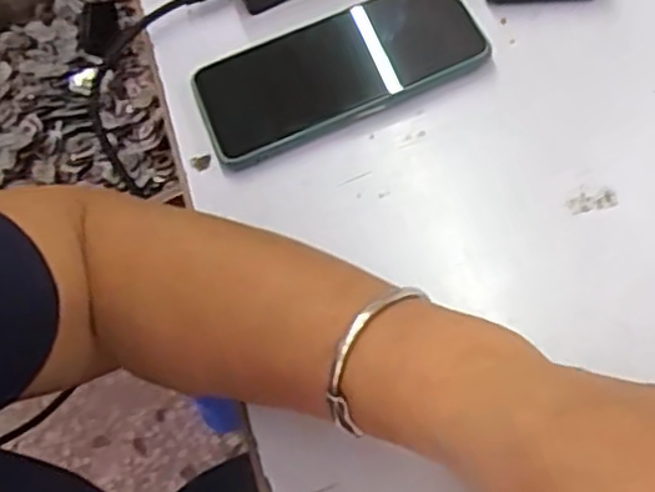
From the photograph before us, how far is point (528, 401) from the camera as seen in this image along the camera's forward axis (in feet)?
0.696

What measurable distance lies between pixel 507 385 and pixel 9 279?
0.603 ft

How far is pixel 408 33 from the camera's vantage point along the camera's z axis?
1.404 ft

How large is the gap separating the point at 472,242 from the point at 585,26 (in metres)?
0.158

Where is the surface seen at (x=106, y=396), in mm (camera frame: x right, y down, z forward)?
(-331, 235, 1247)

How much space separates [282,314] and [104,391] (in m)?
1.053

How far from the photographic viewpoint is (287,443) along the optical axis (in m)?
0.335

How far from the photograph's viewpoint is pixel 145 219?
323 millimetres

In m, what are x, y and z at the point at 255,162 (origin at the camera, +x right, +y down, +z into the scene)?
(-0.036, -0.046, 0.413)

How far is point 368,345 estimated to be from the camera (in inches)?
9.88

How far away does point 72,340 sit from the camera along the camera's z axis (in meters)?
0.308

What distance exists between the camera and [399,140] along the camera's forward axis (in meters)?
0.399

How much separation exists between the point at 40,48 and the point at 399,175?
581 mm

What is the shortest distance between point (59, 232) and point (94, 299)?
32 mm

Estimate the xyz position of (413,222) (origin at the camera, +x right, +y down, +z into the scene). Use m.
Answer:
(0.046, -0.012, 0.372)

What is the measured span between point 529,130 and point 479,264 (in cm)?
8.4

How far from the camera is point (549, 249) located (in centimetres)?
34.7

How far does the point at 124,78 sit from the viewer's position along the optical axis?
31.41 inches
